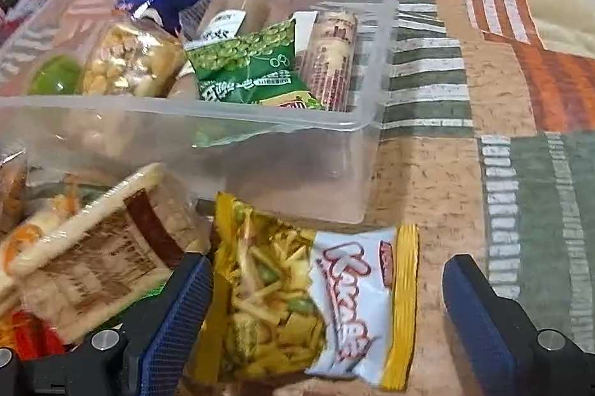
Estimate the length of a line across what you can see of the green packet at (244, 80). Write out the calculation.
True size: about 4.5 cm
Edges: (200, 93), (294, 67)
Apparent size = sqrt((294 - 200)^2 + (93 - 67)^2) = 98 px
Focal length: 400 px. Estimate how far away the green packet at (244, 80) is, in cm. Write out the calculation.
Distance from the camera = focal length * true size / apparent size = 400 * 4.5 / 98 = 18.4 cm
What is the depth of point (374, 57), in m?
0.13
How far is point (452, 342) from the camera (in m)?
0.14
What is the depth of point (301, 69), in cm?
20.1
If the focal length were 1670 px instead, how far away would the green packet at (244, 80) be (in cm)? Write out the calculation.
Distance from the camera = focal length * true size / apparent size = 1670 * 4.5 / 98 = 76.7 cm
